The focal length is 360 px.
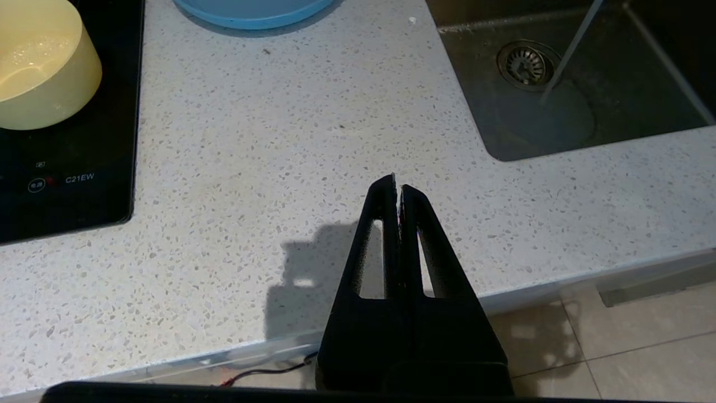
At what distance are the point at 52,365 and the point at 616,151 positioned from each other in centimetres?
45.3

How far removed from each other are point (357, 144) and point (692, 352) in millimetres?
1310

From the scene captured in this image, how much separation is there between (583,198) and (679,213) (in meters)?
0.07

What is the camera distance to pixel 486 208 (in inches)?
11.29

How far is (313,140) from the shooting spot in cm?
31.0

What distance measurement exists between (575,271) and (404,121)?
179 millimetres

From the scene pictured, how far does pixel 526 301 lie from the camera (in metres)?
0.29

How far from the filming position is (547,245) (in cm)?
27.6

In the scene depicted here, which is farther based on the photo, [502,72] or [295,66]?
[502,72]

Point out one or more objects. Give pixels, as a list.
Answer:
- yellow bowl [41,66]

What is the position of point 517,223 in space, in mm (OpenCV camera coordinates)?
(122, 11, 282)

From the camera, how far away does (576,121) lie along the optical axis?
60.4cm

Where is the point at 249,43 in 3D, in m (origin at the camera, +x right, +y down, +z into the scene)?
(-0.107, -0.161, 0.353)

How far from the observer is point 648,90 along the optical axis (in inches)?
24.67

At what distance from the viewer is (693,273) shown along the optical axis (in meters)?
0.32

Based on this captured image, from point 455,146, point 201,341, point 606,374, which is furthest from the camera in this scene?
point 606,374

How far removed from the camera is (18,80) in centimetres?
32.6

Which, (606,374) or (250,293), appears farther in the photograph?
(606,374)
